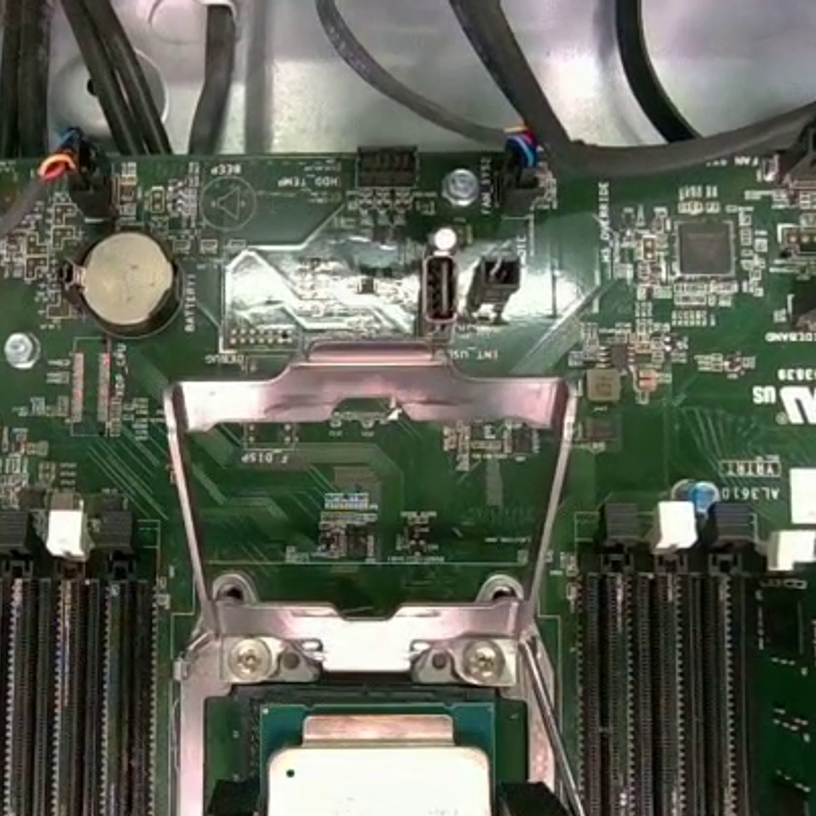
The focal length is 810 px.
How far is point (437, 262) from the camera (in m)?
0.160
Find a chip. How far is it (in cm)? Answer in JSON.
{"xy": [703, 242], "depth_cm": 17.0}
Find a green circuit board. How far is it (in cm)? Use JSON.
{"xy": [662, 295], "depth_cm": 17.0}
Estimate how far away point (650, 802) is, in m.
0.159
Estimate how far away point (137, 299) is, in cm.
16.7
